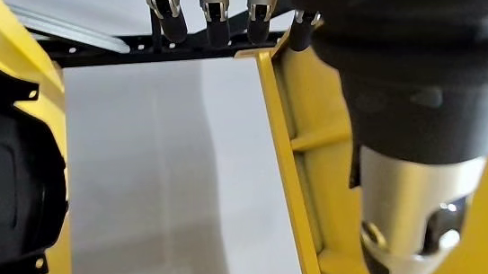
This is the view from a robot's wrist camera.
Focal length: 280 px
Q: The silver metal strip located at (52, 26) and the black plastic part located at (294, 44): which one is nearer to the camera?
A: The black plastic part.
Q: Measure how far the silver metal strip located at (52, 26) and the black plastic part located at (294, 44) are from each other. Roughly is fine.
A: 33 cm.
